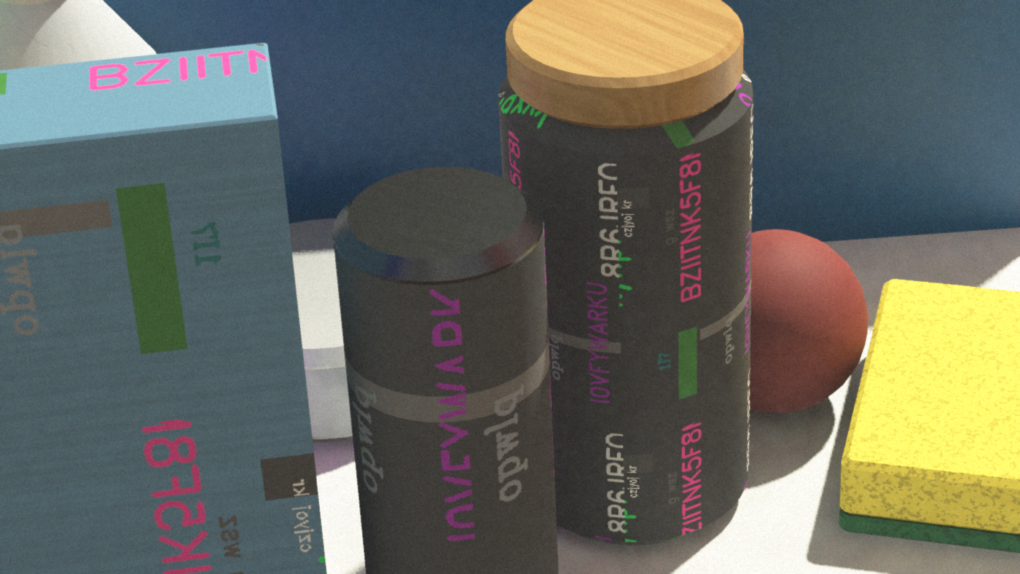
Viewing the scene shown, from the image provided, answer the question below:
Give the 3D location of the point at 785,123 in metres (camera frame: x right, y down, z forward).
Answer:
(0.092, -0.055, 0.813)

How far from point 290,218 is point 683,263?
0.693 feet

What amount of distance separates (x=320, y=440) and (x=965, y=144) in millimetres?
245

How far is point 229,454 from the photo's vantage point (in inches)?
23.94

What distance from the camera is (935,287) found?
2.511 ft

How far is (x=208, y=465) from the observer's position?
1.997 feet

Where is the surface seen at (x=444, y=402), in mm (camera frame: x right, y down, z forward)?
(-16, 29, 605)

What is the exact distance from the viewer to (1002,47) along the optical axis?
803 mm

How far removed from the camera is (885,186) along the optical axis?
0.829 metres

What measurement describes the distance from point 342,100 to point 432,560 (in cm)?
21.4

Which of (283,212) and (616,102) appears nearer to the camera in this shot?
(283,212)

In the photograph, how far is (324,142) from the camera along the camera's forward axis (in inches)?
31.69

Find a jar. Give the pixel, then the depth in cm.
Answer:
[639, 253], 64.2 cm

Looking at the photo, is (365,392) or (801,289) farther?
(801,289)

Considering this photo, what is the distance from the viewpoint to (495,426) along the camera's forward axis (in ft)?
2.010

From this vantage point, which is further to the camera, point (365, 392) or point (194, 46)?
point (194, 46)

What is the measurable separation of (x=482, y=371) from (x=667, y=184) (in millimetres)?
74

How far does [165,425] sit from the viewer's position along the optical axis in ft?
1.970
